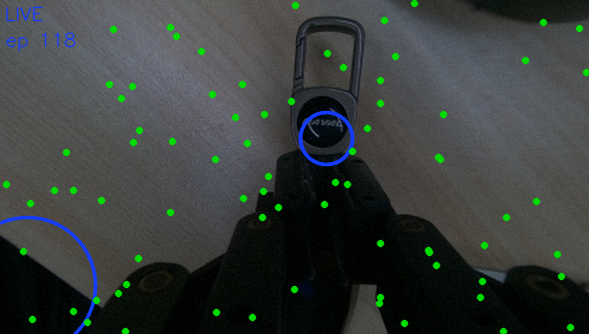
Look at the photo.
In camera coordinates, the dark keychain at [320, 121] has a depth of 3.6in.
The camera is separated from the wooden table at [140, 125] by 4.7in.
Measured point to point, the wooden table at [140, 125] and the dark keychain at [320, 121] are 2.9in apart.
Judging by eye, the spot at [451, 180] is 4.9in from the camera.
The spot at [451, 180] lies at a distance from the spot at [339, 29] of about 3.0in.
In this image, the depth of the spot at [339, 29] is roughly 4.0in.
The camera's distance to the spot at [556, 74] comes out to 4.5in.
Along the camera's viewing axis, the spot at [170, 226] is 5.2in out.
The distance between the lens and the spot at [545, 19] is 4.3in.
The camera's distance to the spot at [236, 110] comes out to 4.7in.
